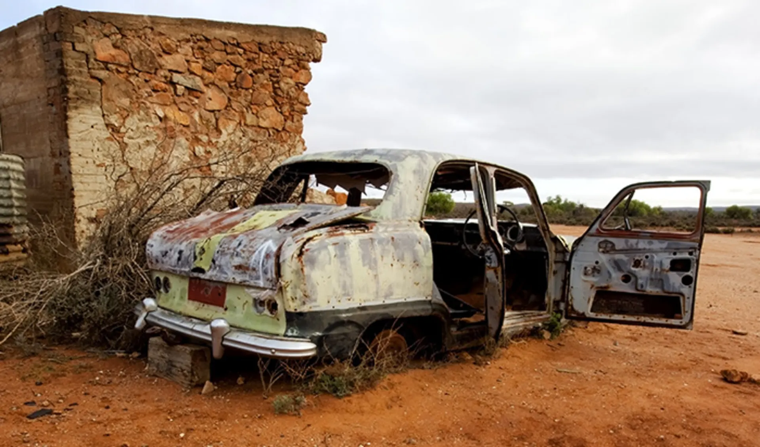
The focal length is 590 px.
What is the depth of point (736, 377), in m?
4.398
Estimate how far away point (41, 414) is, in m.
3.471
